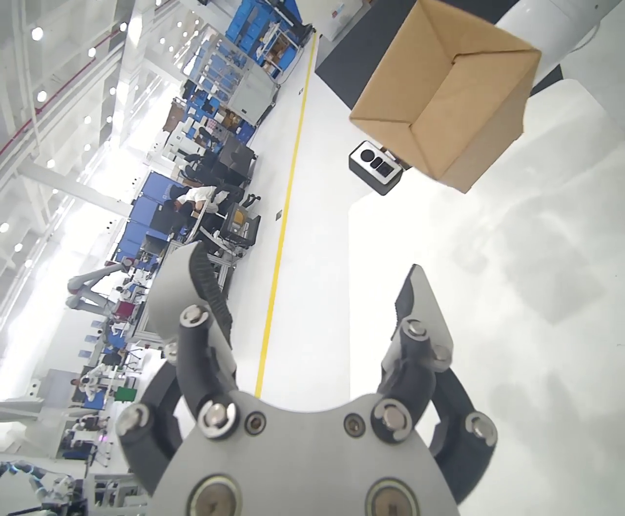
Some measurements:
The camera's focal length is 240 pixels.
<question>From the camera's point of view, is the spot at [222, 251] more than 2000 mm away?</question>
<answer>yep</answer>
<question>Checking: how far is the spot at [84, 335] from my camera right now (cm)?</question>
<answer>The camera is 711.4 cm from the spot at [84, 335].</answer>
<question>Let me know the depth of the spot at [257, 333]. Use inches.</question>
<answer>Depth: 89.1 in.</answer>
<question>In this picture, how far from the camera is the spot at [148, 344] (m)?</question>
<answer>2.640 m.</answer>
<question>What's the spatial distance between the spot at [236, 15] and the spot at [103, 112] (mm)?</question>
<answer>Just about 6226 mm.</answer>
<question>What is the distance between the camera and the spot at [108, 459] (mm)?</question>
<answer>The spot at [108, 459] sits about 5712 mm away.</answer>
